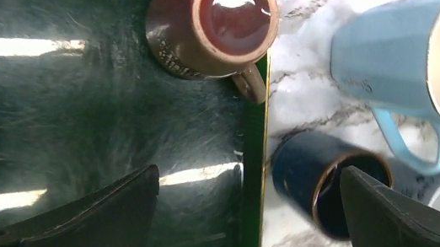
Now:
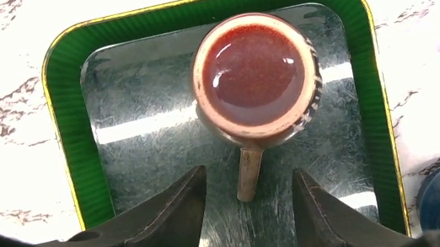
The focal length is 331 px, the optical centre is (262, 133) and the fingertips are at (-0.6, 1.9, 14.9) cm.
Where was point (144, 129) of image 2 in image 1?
[40, 46]
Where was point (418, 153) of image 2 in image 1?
[280, 122]
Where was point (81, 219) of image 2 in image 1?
out of view
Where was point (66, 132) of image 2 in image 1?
out of view
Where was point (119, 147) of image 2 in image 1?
[5, 57]
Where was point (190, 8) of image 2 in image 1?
out of view
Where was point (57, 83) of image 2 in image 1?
out of view
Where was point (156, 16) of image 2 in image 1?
out of view
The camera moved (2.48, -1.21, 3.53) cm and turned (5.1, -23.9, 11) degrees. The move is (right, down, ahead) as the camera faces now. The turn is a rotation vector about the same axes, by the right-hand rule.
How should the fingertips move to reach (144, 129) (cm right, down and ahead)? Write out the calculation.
Same point in image 1: (40, 46)
Lens distortion: small
Without the rotation = (40, 46) rotated by (-5.1, 23.9, -11) degrees = (198, 113)
Disparity in x = 198 - 144 = 54 px
Pixels from centre = 198 - 262 = -64 px
Depth = (focal length * move right - pixels from centre * move ahead) / disparity = (331 * 2.48 - (-64) * 3.53) / 54 = (820.88 - (-225.92)) / 54 = 1046.8 / 54 = 19.4 cm
Right of the camera = (x - centre x) * depth / focal length = (144 - 262) * 19.4 / 331 = -6.9 cm
Down from the camera = (y - centre y) * depth / focal length = (129 - 133) * 19.4 / 331 = -0.2 cm
From the fingertips = (right, down, depth) - fingertips = (-6.9, -0.2, 19.4) - (-0.6, 1.9, 14.9) = (-6.3, -2.1, 4.5) cm
Is that point where the fingertips would close? no
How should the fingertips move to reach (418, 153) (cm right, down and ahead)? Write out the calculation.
Same point in image 1: (280, 122)
Lens distortion: small
Without the rotation = (280, 122) rotated by (-5.1, 23.9, -11) degrees = (430, 134)
Disparity in y = 134 - 153 = -19 px
Pixels from centre = 134 - 133 = 1 px
Depth = (focal length * move down - pixels from centre * move ahead) / disparity = (331 * (-1.21) - 1 * 3.53) / (-19) = (-400.51 - 3.53) / (-19) = -404.04 / (-19) = 21.3 cm
Right of the camera = (x - centre x) * depth / focal length = (418 - 262) * 21.3 / 331 = 10.0 cm
Down from the camera = (y - centre y) * depth / focal length = (153 - 133) * 21.3 / 331 = 1.3 cm
From the fingertips = (right, down, depth) - fingertips = (10.0, 1.3, 21.3) - (-0.6, 1.9, 14.9) = (10.6, -0.6, 6.4) cm
Is that point where the fingertips would close? no
